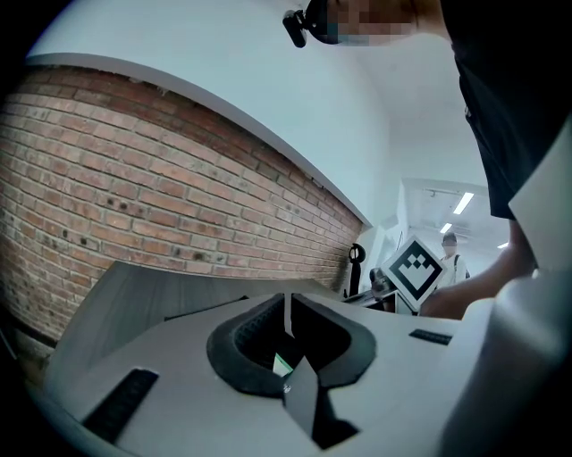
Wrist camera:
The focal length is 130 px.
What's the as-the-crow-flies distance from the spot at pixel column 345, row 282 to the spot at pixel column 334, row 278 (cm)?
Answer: Just about 25.1cm.
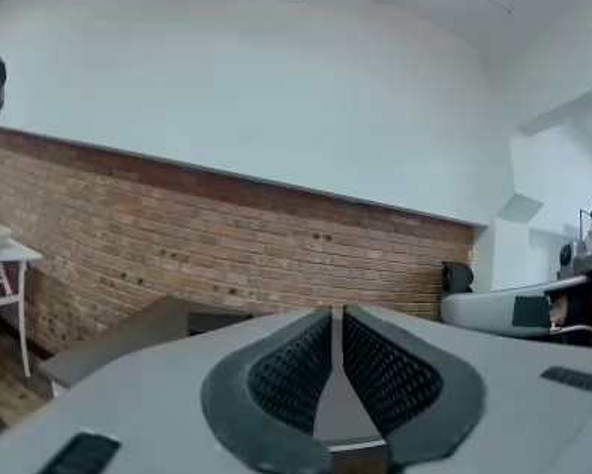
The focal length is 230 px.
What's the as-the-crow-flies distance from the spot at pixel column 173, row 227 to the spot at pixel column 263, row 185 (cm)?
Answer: Just about 52.8cm.
